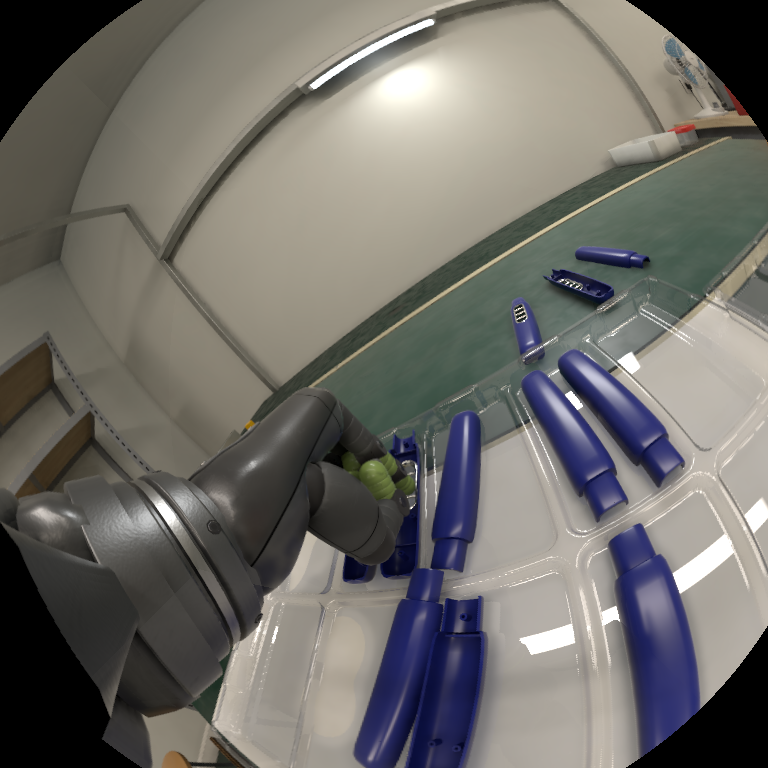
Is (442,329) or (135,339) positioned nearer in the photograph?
(442,329)

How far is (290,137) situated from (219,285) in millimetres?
632

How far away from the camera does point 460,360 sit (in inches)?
12.07

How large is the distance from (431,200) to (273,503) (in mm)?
907

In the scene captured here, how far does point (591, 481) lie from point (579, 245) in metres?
0.39

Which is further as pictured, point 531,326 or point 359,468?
point 531,326

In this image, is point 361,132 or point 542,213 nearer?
point 542,213

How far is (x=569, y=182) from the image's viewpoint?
595 millimetres

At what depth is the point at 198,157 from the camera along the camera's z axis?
625 millimetres

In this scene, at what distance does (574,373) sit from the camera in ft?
0.50

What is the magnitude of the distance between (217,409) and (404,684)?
4.926 ft

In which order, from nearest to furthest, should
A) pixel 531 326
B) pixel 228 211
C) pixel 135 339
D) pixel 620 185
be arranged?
pixel 531 326 → pixel 620 185 → pixel 228 211 → pixel 135 339

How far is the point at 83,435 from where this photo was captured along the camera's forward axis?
0.74 m

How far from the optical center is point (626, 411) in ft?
0.34

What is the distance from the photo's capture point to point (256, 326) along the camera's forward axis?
1.00 metres

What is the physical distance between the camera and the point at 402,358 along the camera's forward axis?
1.418ft

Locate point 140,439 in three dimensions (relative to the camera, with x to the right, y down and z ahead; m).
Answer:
(-1.429, 0.326, 1.132)

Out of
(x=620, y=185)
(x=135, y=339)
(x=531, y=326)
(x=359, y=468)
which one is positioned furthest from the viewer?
(x=135, y=339)

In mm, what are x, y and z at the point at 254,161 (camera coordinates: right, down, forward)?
(-454, -780, 658)

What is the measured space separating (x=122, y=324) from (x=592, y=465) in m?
1.92

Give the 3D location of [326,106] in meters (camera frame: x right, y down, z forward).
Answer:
(-0.188, -0.908, 0.549)

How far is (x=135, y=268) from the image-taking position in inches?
34.34

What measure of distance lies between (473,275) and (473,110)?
0.65 m
